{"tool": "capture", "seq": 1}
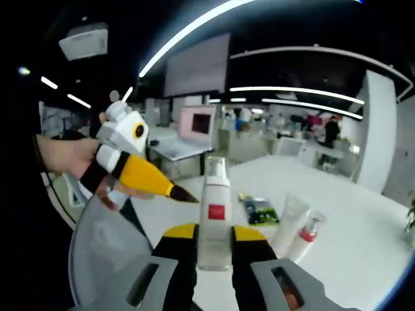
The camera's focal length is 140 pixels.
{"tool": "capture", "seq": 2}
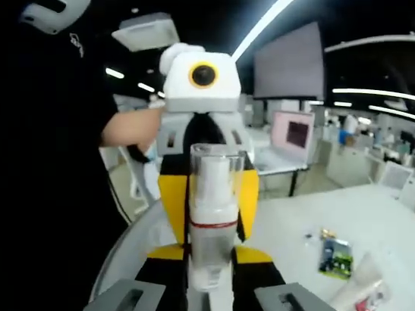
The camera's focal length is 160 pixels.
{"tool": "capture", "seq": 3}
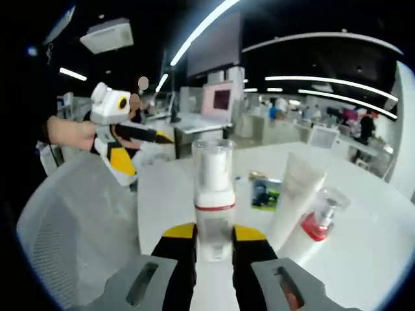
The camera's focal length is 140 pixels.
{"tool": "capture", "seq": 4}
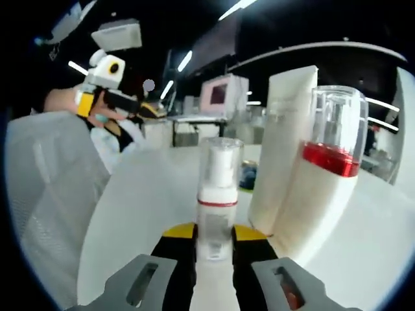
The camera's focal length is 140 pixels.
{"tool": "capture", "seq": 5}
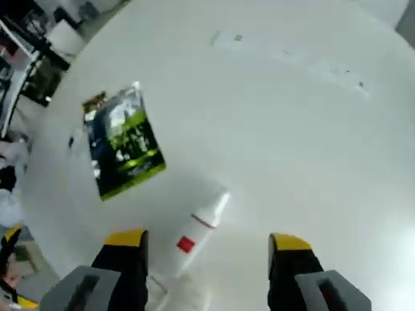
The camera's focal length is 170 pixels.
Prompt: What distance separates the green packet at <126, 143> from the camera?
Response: 22 centimeters

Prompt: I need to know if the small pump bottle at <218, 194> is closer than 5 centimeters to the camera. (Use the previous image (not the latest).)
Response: no

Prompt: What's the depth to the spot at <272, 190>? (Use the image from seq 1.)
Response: 61 centimeters

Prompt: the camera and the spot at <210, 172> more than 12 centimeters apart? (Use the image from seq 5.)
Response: yes

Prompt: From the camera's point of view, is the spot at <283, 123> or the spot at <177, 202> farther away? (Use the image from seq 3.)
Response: the spot at <283, 123>

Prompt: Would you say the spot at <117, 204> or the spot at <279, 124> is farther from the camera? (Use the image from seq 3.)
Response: the spot at <279, 124>

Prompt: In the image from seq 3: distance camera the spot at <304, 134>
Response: 219 centimeters

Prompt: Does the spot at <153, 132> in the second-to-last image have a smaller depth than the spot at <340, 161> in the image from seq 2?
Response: yes

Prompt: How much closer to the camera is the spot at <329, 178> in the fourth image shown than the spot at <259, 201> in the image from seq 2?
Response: 56 centimeters

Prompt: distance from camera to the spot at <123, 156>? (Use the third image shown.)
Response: 16 centimeters

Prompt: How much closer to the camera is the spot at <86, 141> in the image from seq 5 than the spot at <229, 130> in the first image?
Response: 297 centimeters

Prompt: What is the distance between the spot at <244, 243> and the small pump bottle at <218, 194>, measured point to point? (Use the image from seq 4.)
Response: 4 centimeters

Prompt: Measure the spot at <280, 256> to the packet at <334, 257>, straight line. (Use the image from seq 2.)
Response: 17 centimeters

